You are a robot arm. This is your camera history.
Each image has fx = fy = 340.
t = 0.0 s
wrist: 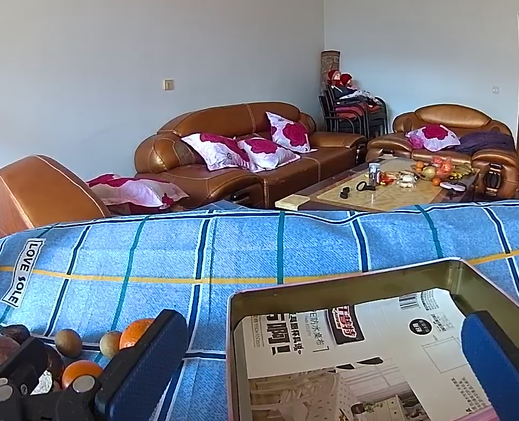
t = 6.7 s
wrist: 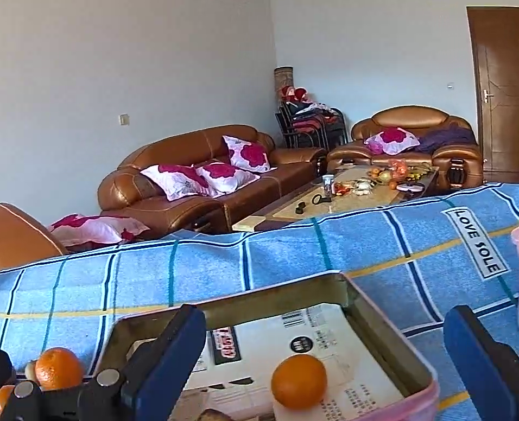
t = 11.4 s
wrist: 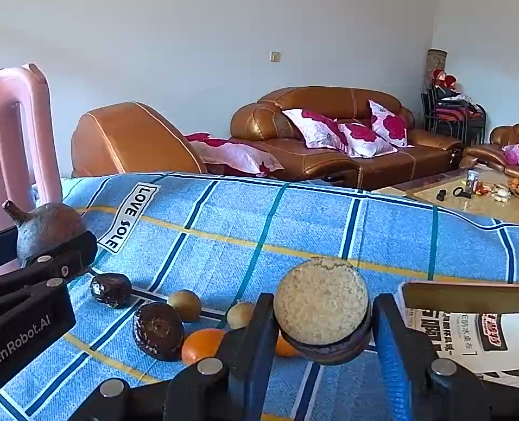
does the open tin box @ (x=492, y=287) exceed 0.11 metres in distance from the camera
yes
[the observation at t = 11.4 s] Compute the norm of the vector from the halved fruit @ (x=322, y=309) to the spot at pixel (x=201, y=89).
roughly 2.43 metres
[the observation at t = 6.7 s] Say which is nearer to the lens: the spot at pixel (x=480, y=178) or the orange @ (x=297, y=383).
the orange @ (x=297, y=383)
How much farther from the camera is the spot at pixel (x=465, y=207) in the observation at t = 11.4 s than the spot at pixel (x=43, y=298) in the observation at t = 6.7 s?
0.96 metres
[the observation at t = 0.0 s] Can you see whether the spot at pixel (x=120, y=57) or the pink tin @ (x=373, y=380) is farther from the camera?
the spot at pixel (x=120, y=57)
